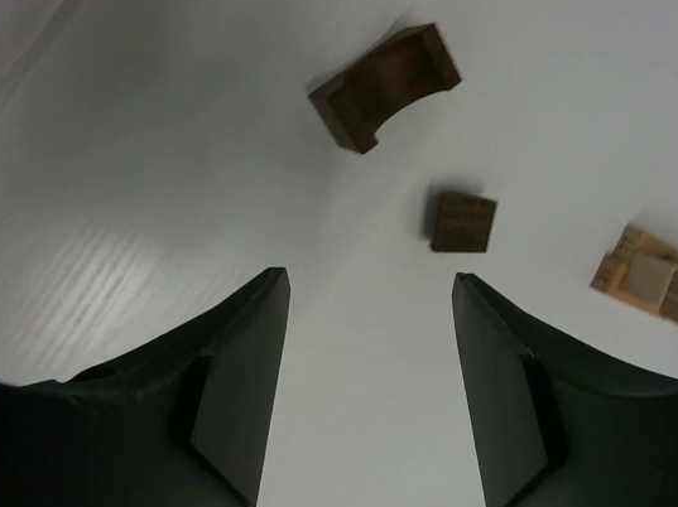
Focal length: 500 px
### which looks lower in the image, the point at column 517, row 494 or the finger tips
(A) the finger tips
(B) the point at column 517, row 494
B

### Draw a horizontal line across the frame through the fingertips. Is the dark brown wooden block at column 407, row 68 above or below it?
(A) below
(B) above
B

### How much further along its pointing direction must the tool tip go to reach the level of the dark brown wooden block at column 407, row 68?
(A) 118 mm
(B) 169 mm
A

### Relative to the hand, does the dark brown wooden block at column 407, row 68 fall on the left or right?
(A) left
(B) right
B

